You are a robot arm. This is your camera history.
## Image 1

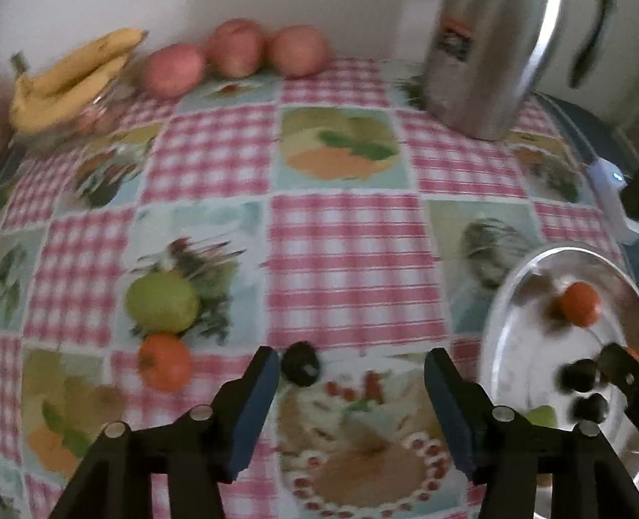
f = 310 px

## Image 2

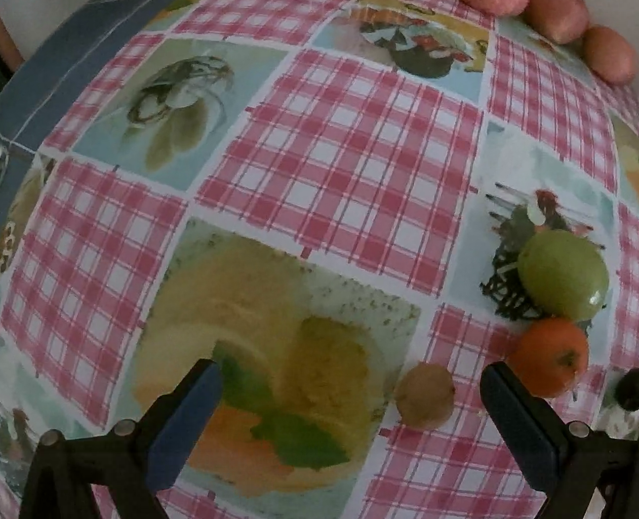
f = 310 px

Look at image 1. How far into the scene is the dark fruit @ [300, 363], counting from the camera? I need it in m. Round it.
0.17 metres.
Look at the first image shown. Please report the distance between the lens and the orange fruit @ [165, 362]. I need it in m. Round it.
0.16 metres.
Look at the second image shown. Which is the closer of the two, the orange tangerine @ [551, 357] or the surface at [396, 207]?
The orange tangerine @ [551, 357].
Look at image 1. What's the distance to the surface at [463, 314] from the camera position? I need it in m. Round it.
0.20 metres.
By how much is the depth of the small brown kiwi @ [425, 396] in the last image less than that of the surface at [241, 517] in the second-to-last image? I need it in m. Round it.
0.04 metres.
